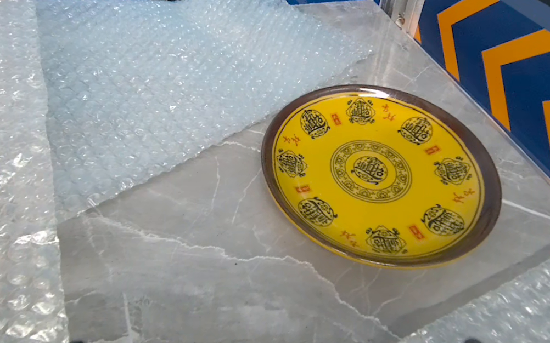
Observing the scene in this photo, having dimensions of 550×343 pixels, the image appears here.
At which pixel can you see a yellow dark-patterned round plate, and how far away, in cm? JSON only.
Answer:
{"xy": [381, 175], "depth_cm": 25.6}

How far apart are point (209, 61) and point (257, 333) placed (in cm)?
21.2

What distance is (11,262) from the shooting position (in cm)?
17.1

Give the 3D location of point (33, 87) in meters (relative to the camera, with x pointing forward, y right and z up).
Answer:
(0.225, -0.149, 0.048)

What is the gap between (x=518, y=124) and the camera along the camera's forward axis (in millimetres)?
346

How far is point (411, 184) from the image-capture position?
25.0 cm

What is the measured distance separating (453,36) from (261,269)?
342 millimetres

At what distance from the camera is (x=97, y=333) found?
19.0 cm

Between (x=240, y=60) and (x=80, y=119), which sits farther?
(x=240, y=60)

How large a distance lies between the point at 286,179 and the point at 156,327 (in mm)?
114

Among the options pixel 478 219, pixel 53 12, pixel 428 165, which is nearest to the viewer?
pixel 478 219

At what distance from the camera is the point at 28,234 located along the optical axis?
179mm

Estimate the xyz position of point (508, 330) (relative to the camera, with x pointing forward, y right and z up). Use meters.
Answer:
(0.187, 0.116, -0.073)

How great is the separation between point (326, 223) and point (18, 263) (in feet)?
0.53

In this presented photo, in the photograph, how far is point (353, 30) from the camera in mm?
400

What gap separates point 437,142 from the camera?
0.893 ft

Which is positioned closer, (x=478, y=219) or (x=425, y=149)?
(x=478, y=219)

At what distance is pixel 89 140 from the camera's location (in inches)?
9.46
